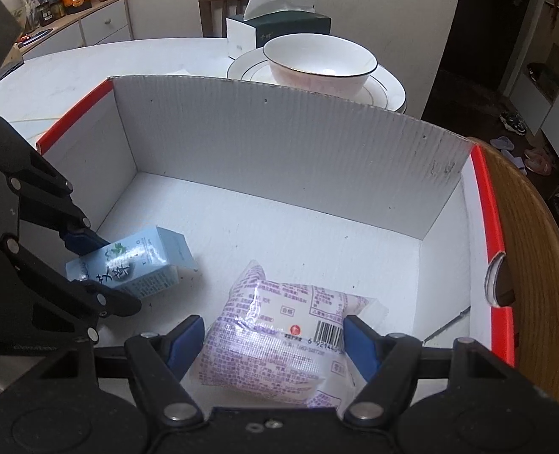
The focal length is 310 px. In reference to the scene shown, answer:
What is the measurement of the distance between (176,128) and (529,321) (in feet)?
1.250

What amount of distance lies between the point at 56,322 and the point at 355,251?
0.687ft

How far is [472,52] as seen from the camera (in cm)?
204.7

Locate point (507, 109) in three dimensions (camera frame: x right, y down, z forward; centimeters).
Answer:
(192.3, -103.2, 203.1)

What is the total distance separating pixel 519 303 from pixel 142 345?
14.09 inches

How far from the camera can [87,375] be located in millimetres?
62

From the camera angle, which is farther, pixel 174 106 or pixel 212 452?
pixel 174 106

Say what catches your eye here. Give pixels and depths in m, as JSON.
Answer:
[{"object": "tissue box", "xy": [281, 21], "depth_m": 0.391}, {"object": "purple-printed snack packet", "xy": [281, 330], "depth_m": 0.129}]

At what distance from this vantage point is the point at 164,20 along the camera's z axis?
3.489ft

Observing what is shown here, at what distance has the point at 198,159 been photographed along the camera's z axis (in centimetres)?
25.5

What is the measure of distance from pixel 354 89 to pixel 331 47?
0.085 metres

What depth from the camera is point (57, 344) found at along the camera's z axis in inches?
3.85

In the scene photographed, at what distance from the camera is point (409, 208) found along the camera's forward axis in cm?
23.2

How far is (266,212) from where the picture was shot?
0.264 metres

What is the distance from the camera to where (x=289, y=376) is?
0.122 m

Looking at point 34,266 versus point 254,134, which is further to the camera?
point 254,134

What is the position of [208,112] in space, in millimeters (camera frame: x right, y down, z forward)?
(-51, -84, 216)

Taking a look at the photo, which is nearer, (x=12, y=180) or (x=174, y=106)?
(x=12, y=180)
